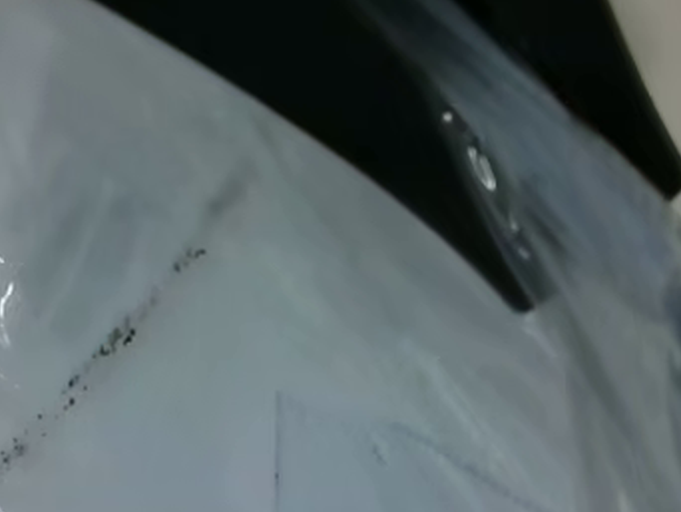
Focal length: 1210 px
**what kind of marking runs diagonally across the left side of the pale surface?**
a broken line of dark specks

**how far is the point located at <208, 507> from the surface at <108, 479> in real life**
2.4 cm

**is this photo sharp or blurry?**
blurry

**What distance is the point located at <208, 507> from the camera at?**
26.1 cm

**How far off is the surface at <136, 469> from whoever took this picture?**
26.6 cm

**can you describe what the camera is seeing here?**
it's a close-up of a pale, greyish-white surface with a speckled dark mark on it. black shapes come in from the top, and there's some shiny, see-through material near the right side.

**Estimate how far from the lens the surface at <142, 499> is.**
26.4 cm

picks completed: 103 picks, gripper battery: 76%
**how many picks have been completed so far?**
103 picks

